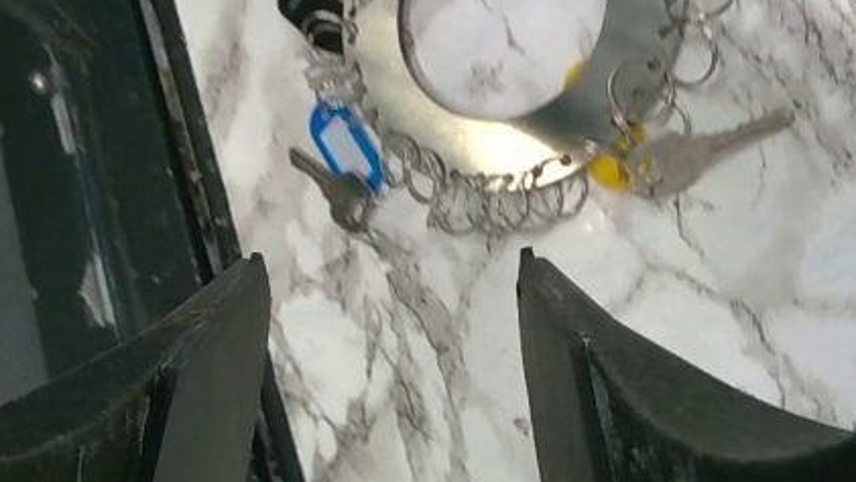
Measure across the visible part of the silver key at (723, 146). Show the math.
Physical size ≈ 5.3 cm
Edges: (634, 176), (792, 123)
Size in pixels = √((792 − 634)² + (176 − 123)²) = 167 px
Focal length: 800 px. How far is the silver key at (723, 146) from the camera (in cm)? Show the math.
Depth = focal length × physical size ÷ size in pixels = 800 × 5.3 ÷ 167 = 25.4 cm
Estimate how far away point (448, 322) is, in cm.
31.1
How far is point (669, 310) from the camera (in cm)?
26.9
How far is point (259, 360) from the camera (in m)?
0.14
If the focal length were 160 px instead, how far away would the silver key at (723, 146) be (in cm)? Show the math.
Depth = focal length × physical size ÷ size in pixels = 160 × 5.3 ÷ 167 = 5.1 cm
